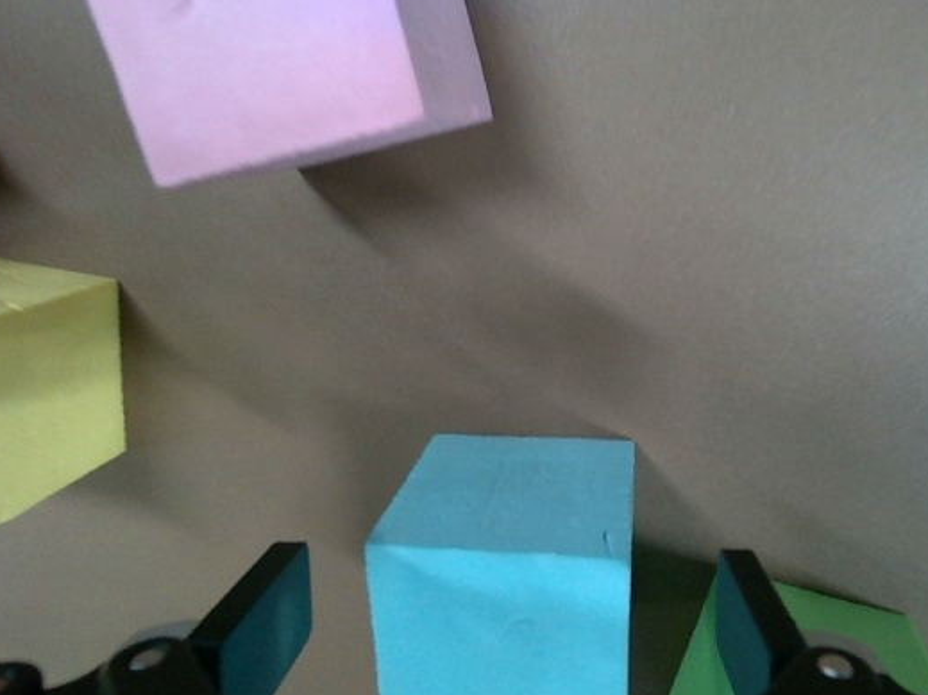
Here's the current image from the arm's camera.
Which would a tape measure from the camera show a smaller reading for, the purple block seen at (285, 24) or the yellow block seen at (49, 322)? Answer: the purple block
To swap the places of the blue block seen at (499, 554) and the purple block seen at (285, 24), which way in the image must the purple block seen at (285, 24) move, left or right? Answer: right
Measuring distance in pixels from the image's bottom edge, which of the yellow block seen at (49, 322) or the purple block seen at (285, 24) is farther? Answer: the purple block
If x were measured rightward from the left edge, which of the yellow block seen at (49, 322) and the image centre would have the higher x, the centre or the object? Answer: the centre
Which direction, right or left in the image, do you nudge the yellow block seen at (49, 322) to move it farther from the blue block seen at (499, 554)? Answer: left
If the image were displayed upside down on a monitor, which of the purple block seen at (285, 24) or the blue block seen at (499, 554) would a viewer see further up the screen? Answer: the blue block
